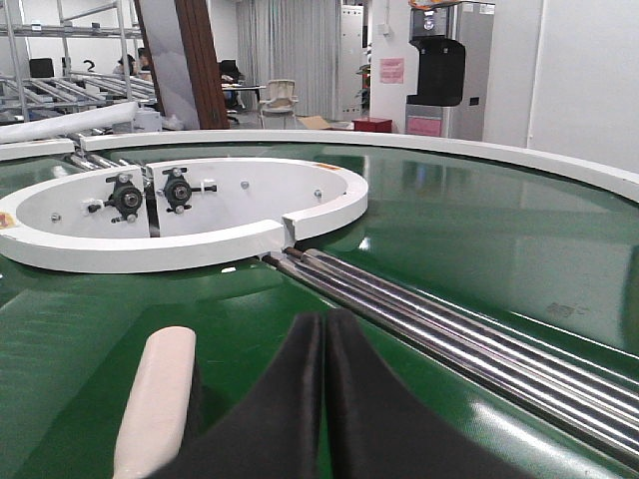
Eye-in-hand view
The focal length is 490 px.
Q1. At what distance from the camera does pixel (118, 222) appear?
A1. 105.5 centimeters.

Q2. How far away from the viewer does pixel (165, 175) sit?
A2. 111.2 centimeters.

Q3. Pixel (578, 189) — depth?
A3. 103.5 centimeters.

